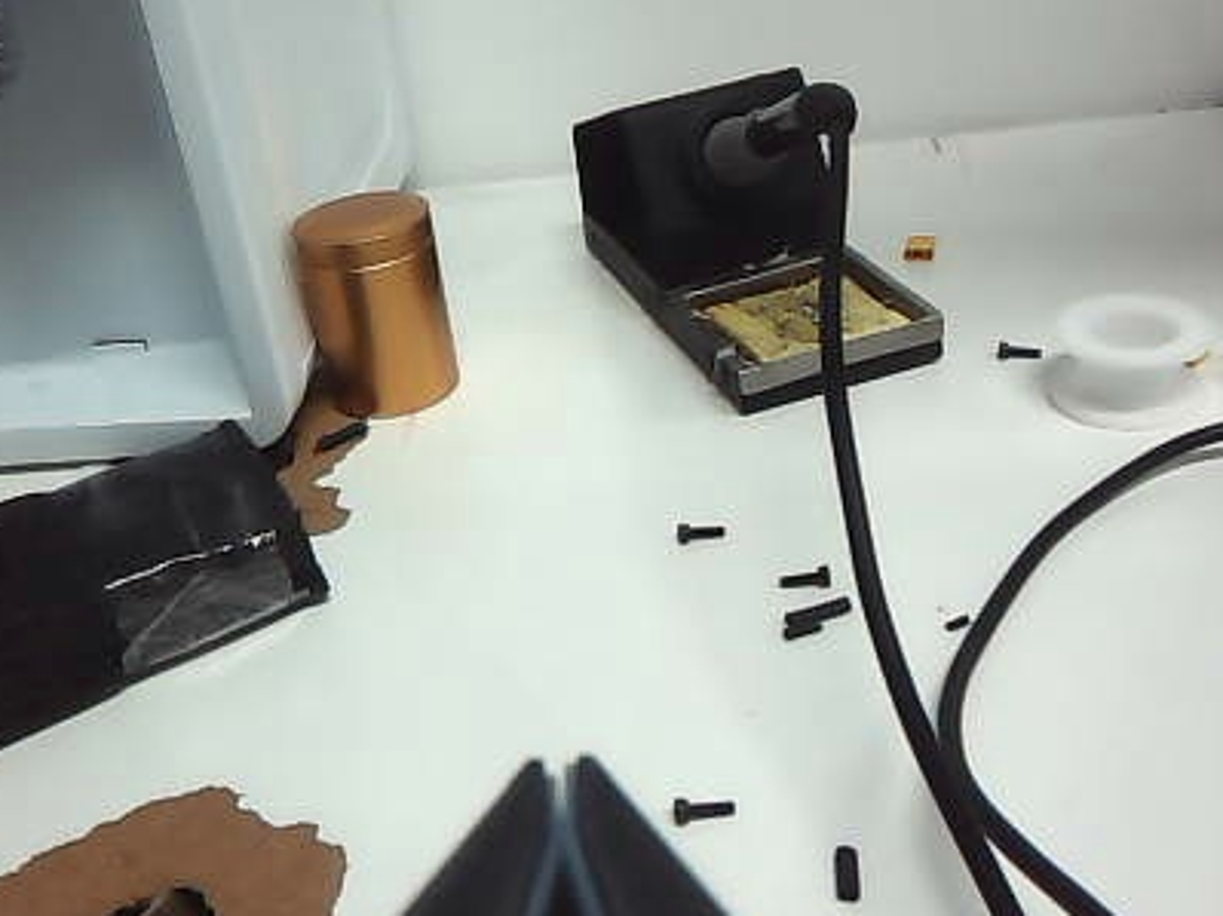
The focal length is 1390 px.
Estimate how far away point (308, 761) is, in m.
0.338
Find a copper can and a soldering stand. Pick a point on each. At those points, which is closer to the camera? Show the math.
Copper can: pixel (372, 298), depth ~ 45.0 cm
Soldering stand: pixel (749, 249), depth ~ 51.2 cm
Comparison: 45.0 < 51.2
Closer to the camera: copper can
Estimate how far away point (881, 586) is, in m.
0.357
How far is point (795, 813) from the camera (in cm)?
30.3
